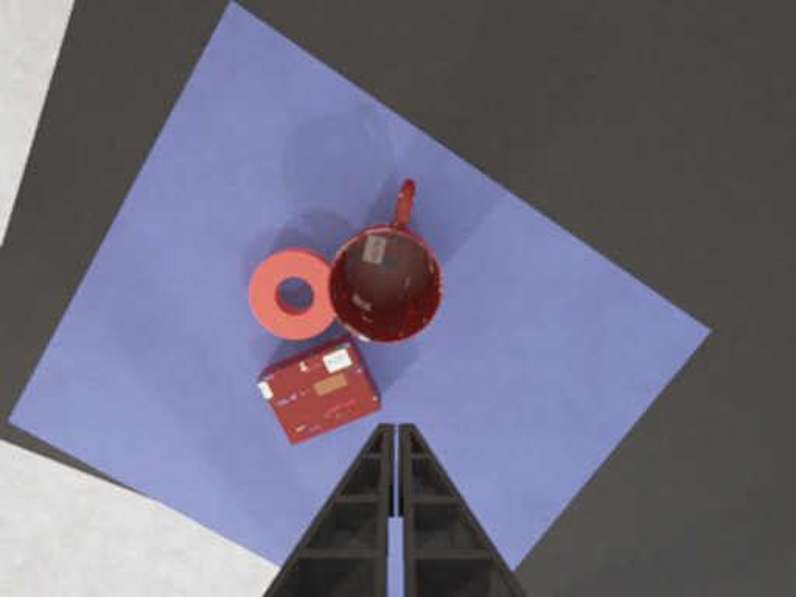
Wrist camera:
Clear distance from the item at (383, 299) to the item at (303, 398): 1.0 inches
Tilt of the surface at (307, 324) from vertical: 89 degrees
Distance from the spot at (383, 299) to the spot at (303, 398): 4.0 inches
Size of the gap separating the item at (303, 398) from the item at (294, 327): 0.5 inches
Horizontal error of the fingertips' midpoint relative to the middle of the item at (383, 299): 0.3 inches
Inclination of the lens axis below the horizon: 76 degrees
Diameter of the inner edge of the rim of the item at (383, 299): 2.9 inches
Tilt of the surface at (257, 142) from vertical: 90 degrees
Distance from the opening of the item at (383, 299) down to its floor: 3.1 inches
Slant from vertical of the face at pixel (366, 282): 90 degrees
